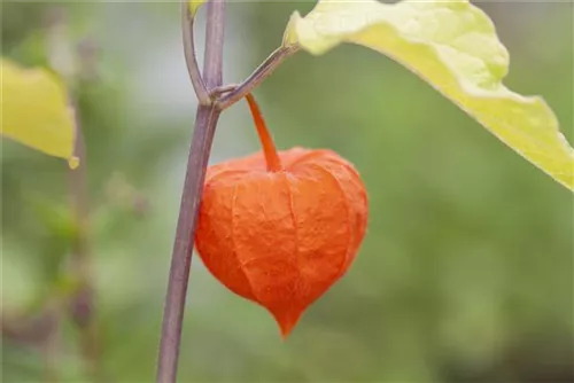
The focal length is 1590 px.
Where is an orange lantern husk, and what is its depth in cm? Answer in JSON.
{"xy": [280, 224], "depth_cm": 41.1}
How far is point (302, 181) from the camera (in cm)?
42.6
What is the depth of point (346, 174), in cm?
42.9
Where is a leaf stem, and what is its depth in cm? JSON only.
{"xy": [256, 76], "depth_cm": 38.4}
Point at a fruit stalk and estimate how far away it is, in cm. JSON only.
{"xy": [264, 135], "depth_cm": 43.7}
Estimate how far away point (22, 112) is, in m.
0.353
